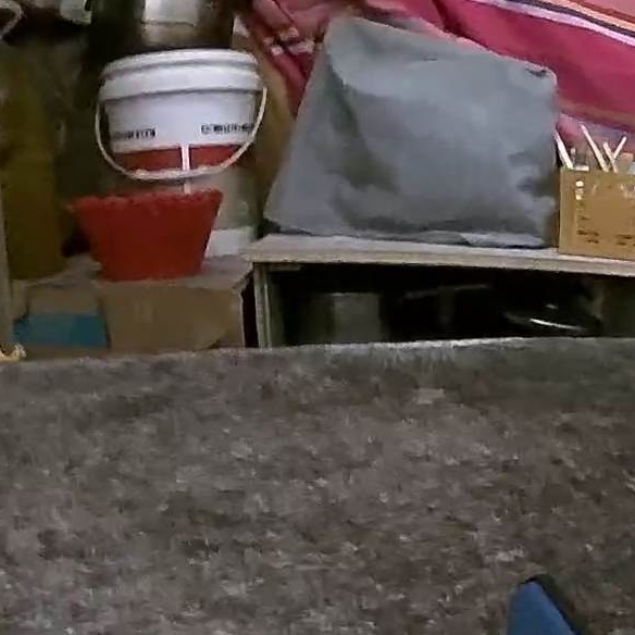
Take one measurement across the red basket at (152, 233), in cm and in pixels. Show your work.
Actual size ≈ 18.6 cm
Edge pixels: (87, 240), (210, 232)
Size in the image = √((210 − 87)² + (240 − 232)²) = 123 px
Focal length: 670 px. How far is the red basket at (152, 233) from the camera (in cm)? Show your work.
Depth = focal length × actual size / size in the image = 670 × 18.6 / 123 = 101.3 cm
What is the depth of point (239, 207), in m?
1.19
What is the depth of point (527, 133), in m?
0.91
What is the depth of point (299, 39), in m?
1.24
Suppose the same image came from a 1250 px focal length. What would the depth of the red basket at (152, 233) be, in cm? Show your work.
Depth = focal length × actual size / size in the image = 1250 × 18.6 / 123 = 189.0 cm
